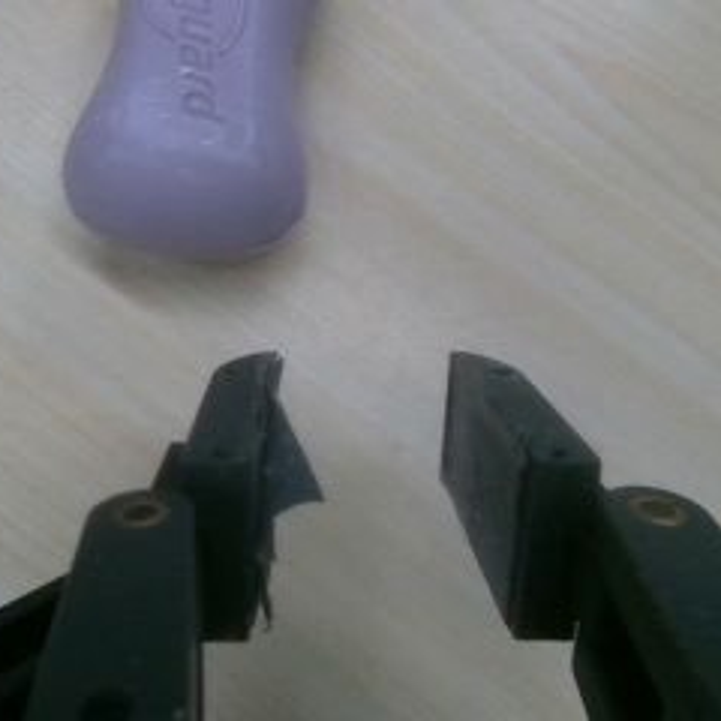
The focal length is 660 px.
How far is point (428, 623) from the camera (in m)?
0.141
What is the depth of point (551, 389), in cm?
15.5
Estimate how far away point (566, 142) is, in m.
0.169
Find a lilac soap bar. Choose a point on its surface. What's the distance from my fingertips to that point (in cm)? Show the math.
Where the fingertips would meet: pixel (354, 398), depth ≈ 11.2 cm
Lilac soap bar: pixel (184, 175), depth ≈ 12.5 cm
Forward = object depth − fingertip depth = 12.5 − 11.2 = 1.3 cm
Right of the fingertips ≈ -3.1 cm
Down from the fingertips ≈ -4.2 cm
Total distance = √(forward² + right² + down²) = √(1.3² + (-3.1)² + (-4.2)²) = 5.4 cm
